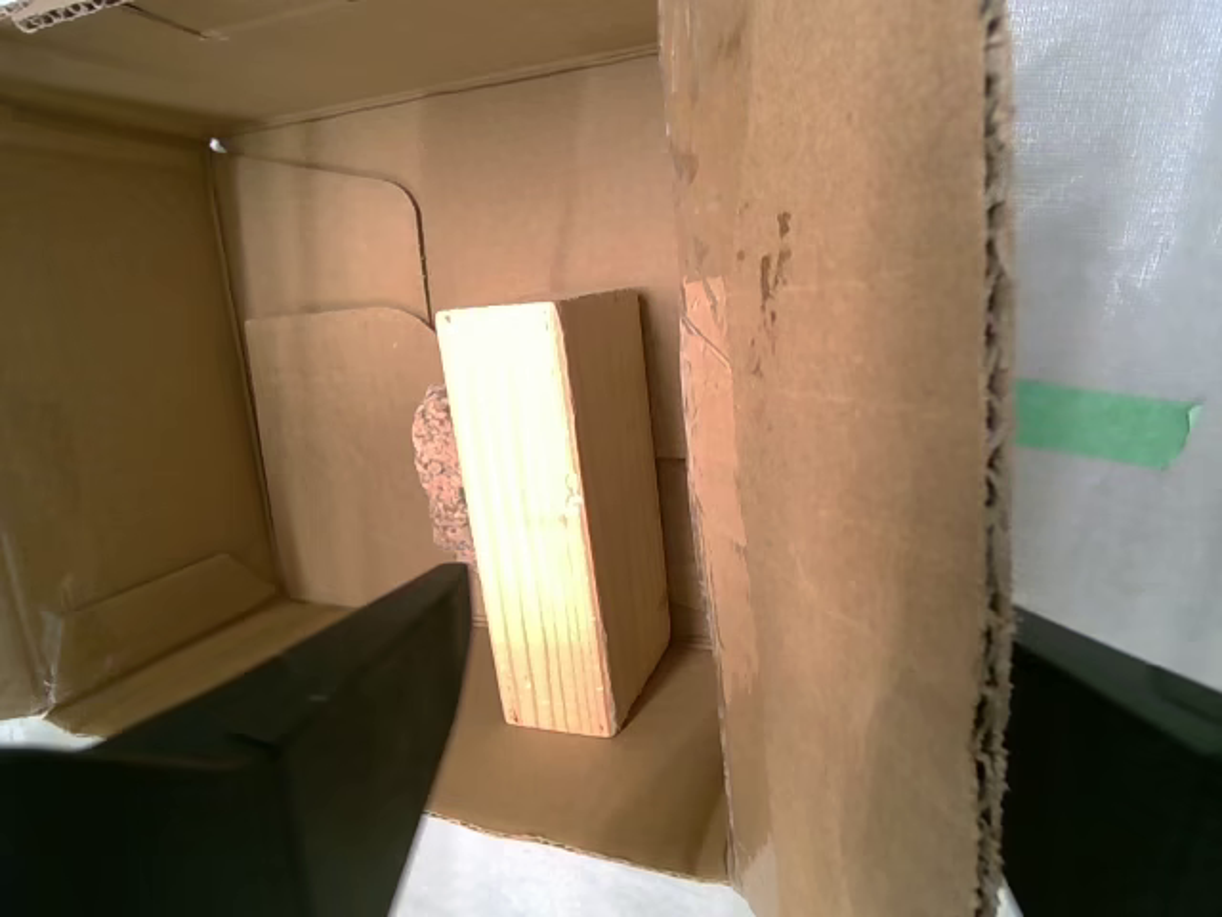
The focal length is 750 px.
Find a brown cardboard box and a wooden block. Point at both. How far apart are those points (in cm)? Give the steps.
Brown cardboard box: at (218, 348), depth ≈ 28.4 cm
Wooden block: at (545, 377), depth ≈ 18.3 cm
Gap in the image plane ≈ 13.9 cm
Depth gap = 28.4 - 18.3 = 10.1 cm
Distance = √(gap in the image plane² + depth gap²) = √(13.9² + 10.1²) = 17.2 cm
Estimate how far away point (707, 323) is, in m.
0.117
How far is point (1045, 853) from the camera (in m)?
0.076
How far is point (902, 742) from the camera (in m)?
0.076
